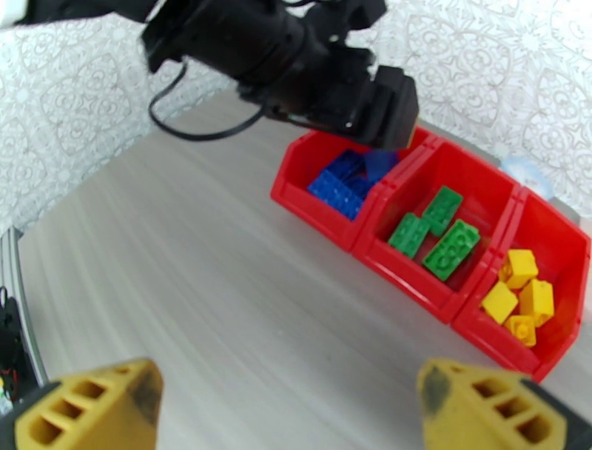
gripper too close to the red tray seen at (490, 192). which way should it move sideways, left or right?
Answer: left
Could the fingertips reach the green lego seen at (445, 205) only by traveling more than 30 in in a straight line?
Answer: No
Quick one: left or right to line the gripper up with the green brick seen at (461, 237)?
Answer: right
Suppose the gripper extends 5 in forward. Do the fingertips end up beyond the point level with the red tray seen at (490, 192)?
Answer: No
